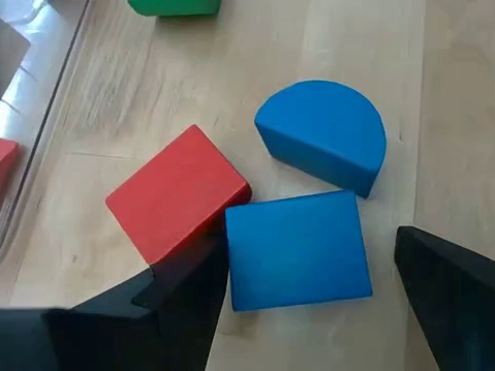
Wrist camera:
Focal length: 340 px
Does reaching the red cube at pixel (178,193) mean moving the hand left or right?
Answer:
The lateral correction needed for the red cube at pixel (178,193) is to the left.
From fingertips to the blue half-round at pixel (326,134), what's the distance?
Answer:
The distance separating the blue half-round at pixel (326,134) from the fingertips is 3.9 centimeters.
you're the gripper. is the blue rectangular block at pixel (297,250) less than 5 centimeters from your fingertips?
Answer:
yep
